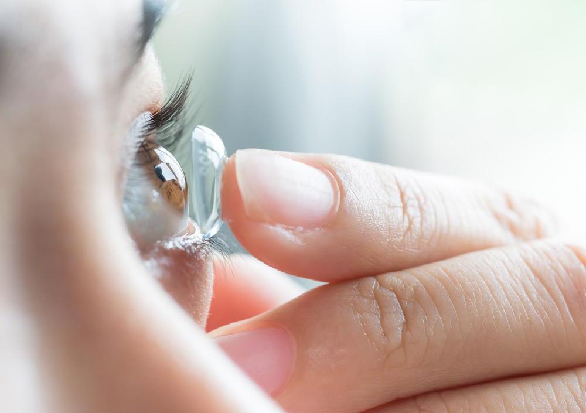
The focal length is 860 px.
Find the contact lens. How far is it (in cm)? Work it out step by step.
Position in the image: (207, 180)
Edges: (205, 127), (207, 237)
Size in pixels = sqrt((207 - 205)^2 + (237 - 127)^2) = 110 px
Physical size: about 1.4 cm
Depth = focal length * physical size / size in pixels = 860 * 1.4 / 110 = 10.9 cm
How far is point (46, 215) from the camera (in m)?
0.084
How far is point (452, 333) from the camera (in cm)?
12.1
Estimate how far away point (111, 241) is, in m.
0.087
